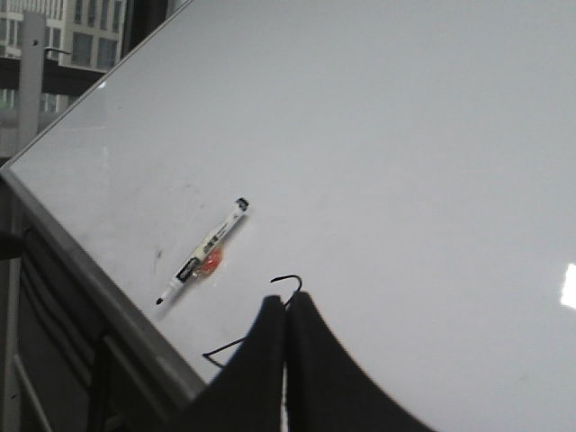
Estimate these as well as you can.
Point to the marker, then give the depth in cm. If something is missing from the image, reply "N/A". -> x=204, y=251, 44.9 cm
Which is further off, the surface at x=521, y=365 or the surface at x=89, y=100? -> surface at x=89, y=100
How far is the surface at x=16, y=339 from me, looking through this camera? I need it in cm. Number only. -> 102.0
